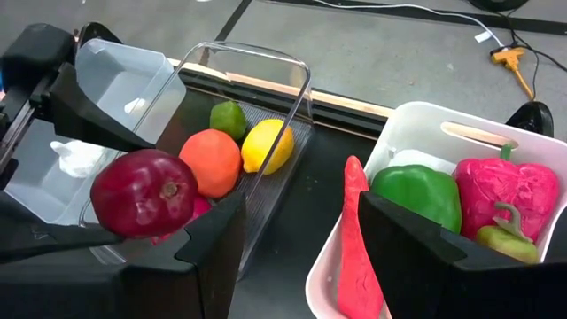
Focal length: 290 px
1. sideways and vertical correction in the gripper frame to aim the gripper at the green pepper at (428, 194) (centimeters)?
Right by 10.3 centimeters, then down by 4.9 centimeters
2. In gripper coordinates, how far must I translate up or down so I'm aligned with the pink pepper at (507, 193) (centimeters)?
Down by 4.4 centimeters
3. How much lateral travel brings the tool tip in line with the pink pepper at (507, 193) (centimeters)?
Right by 15.8 centimeters
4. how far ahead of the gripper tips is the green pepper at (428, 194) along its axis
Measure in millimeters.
Roughly 103 millimeters
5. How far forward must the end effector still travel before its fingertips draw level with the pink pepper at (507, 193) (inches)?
Roughly 3.8 inches
